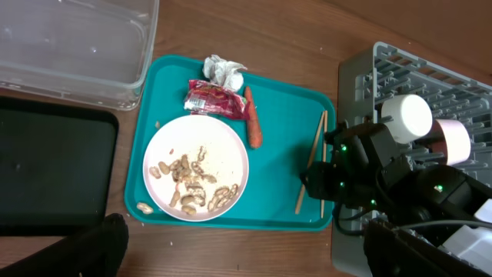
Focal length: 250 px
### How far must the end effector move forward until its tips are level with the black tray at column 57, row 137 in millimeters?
282

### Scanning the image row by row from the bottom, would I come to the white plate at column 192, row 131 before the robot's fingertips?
no

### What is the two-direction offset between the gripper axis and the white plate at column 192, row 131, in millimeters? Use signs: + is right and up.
-100, -117

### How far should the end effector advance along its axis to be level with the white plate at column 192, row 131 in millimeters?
345

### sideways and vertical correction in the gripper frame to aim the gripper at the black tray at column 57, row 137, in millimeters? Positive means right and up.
-301, -98

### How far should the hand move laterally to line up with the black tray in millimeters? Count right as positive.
-301

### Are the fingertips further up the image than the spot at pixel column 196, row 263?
yes

